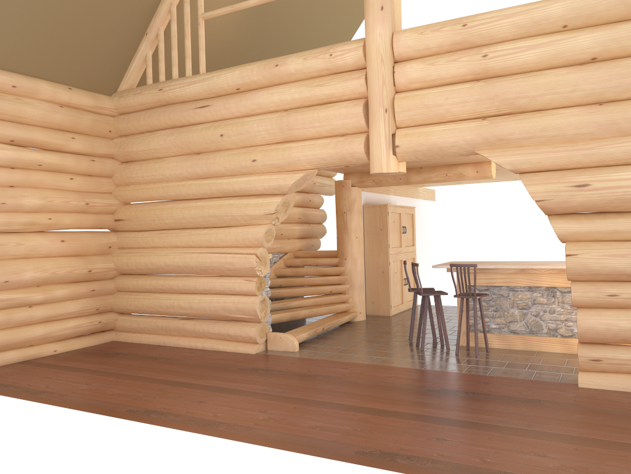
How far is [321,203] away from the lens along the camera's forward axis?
507 inches

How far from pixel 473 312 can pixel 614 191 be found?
8.66 ft

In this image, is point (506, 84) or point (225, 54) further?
point (225, 54)

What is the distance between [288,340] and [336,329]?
6.69ft

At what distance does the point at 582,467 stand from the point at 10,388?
638cm

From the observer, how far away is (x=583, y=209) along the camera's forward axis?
6.22m

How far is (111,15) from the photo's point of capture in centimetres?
885

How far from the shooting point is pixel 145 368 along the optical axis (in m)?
7.62

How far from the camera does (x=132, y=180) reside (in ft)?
31.6

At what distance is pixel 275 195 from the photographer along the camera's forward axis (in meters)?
8.39

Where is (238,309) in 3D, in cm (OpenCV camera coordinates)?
(-119, 112, 848)

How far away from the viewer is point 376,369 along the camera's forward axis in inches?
284

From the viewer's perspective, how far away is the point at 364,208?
12.0 meters

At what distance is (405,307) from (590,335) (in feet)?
21.2

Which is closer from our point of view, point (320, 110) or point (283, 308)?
point (320, 110)

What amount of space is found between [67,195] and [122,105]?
1930 mm

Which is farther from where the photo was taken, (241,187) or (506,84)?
(241,187)

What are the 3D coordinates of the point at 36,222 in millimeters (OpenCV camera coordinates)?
(-4377, -227, 8578)

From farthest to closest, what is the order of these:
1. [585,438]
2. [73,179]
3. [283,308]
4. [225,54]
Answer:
1. [225,54]
2. [283,308]
3. [73,179]
4. [585,438]

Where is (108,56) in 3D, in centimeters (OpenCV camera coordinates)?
(-353, -307, 931)

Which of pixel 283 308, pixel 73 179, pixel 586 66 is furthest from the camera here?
pixel 283 308

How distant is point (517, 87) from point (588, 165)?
4.02 feet

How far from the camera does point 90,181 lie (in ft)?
31.0
